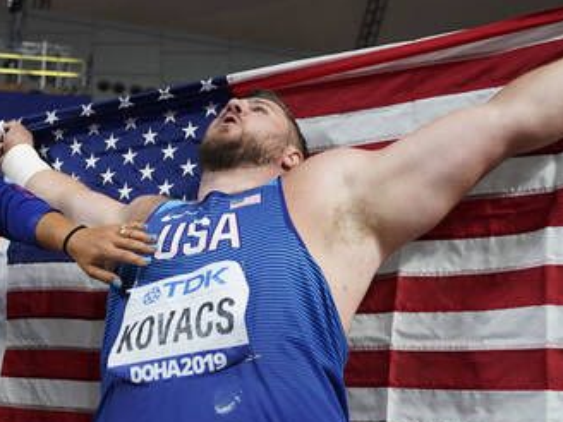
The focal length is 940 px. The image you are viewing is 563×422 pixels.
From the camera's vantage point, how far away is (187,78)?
43.7 feet

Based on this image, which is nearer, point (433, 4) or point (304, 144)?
point (304, 144)

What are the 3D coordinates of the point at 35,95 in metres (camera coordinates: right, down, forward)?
(-2.41, -1.14, 9.11)

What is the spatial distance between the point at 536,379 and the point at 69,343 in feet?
4.27

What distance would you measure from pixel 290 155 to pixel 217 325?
715 millimetres

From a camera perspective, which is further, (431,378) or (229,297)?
(431,378)

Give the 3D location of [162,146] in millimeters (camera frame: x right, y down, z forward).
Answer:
(-364, -196, 2861)

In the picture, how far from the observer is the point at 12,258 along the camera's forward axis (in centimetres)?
288

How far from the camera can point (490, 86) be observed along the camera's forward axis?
7.90 ft

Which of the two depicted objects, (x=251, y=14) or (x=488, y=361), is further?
(x=251, y=14)

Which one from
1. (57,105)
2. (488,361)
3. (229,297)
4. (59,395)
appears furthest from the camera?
(57,105)

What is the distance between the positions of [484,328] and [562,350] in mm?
183

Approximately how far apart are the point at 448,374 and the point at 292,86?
94 centimetres

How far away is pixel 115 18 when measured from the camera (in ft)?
43.6

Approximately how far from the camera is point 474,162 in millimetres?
2071

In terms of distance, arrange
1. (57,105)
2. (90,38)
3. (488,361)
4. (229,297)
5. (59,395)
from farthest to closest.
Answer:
(90,38) → (57,105) → (59,395) → (488,361) → (229,297)

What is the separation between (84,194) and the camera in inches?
97.9

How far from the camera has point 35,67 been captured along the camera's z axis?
10.6 m

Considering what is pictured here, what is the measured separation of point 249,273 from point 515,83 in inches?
31.2

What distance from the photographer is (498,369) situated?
2.19 meters

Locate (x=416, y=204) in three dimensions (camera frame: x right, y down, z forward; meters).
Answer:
(0.29, -0.01, 2.06)

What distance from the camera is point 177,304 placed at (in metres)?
1.82

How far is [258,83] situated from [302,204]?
2.89ft
